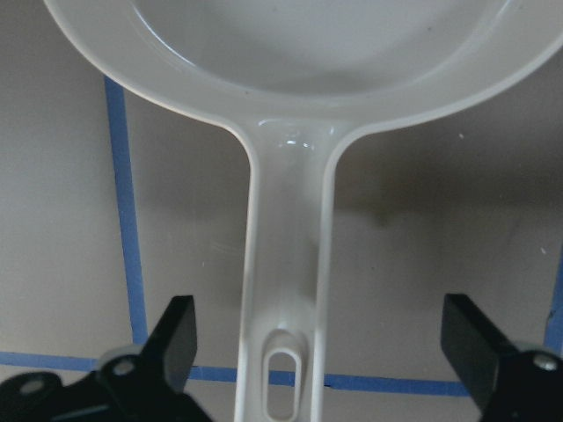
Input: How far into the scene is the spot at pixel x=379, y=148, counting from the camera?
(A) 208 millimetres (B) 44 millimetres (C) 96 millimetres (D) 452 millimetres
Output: (A)
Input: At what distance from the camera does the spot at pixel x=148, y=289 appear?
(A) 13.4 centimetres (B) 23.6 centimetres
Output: (B)
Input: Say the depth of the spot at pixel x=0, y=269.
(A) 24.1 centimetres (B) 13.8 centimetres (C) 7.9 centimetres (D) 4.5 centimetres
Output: (A)
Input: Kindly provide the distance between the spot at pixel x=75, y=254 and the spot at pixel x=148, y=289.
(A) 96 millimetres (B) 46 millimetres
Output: (B)
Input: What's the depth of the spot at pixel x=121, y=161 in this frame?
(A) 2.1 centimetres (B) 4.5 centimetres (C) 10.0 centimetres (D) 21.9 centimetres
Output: (D)
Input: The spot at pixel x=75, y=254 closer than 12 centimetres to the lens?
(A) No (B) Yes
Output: (A)
